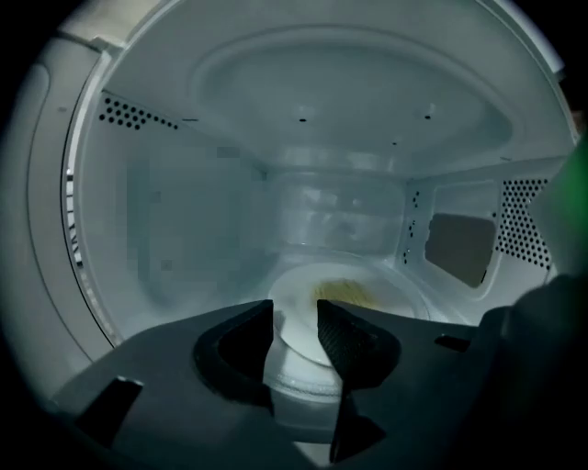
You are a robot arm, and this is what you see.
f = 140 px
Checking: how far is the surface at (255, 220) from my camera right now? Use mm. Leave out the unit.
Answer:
247
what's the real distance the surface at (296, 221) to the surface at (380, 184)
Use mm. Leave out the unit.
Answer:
184
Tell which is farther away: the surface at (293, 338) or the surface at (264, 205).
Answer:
surface at (264, 205)
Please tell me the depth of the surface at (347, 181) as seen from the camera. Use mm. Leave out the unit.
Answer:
246
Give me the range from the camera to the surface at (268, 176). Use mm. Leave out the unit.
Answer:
252
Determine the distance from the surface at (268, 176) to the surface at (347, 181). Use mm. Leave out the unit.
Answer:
152
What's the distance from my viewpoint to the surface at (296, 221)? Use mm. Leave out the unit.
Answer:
278
